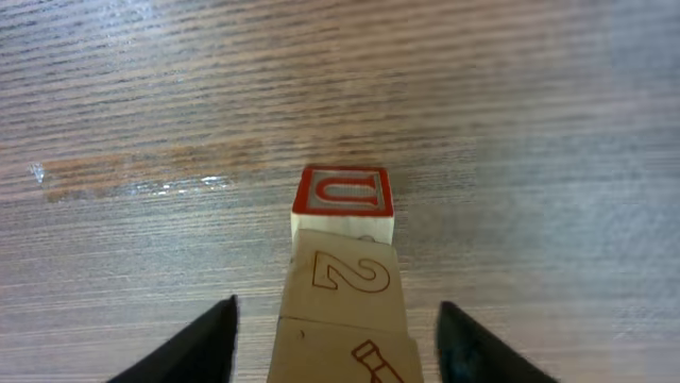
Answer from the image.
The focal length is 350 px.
My fingers need to get to the tower @ <340, 273>. Left or right, up or down, forward or back, by how much each?
Right by 0.1 centimeters / up by 1.4 centimeters / forward by 0.0 centimeters

